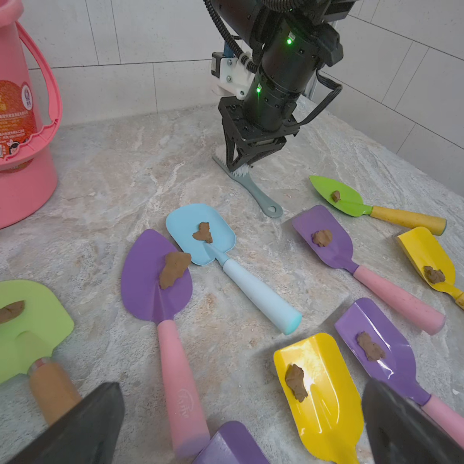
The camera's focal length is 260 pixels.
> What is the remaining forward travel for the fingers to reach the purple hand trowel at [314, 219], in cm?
About 27.3 cm
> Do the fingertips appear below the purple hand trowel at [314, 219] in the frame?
Yes
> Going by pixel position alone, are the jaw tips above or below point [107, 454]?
Above
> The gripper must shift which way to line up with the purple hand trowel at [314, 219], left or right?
Right
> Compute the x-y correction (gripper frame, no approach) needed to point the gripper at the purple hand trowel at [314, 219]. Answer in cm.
Right by 9.8 cm and down by 4.7 cm
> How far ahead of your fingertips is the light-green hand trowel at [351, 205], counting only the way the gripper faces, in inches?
About 13.2 in
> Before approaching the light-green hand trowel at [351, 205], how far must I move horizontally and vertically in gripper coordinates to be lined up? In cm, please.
Right by 17.2 cm and down by 4.9 cm
